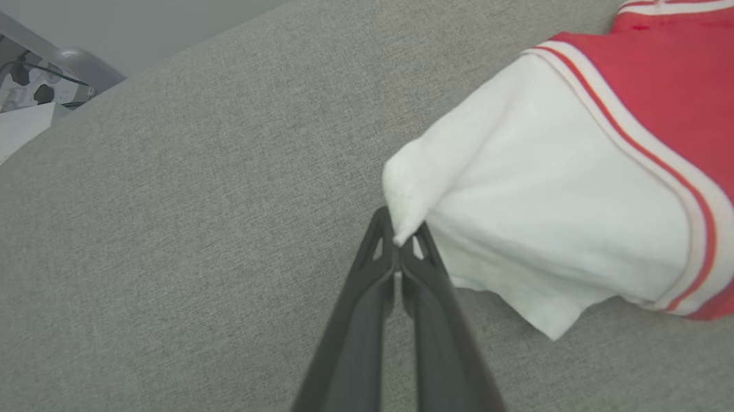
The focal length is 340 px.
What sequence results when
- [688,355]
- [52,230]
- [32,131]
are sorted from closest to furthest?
[688,355] → [52,230] → [32,131]

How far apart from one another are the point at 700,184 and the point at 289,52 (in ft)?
0.727

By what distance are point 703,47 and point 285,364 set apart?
0.849 ft

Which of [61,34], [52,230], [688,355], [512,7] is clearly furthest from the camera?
[61,34]

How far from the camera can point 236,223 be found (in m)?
0.188

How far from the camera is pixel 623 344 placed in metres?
0.142

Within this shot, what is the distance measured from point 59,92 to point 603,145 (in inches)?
37.59

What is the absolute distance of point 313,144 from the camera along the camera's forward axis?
0.631ft

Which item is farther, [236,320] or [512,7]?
[512,7]

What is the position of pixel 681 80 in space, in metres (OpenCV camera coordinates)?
(0.144, -0.058, 0.141)

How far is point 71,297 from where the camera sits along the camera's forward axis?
20.0 cm

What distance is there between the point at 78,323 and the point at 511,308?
234mm

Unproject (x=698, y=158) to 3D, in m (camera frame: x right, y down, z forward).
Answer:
(0.129, -0.018, 0.120)

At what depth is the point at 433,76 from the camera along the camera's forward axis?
0.625 ft

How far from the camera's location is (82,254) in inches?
8.08

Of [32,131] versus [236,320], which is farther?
[32,131]

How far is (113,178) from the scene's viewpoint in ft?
0.707

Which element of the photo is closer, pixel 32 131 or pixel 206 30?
pixel 206 30

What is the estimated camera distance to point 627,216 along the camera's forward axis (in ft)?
0.365

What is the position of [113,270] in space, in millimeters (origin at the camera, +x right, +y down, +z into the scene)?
(-145, 37, 197)

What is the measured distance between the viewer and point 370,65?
202 mm

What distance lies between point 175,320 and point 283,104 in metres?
0.134

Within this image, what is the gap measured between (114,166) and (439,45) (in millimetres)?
218
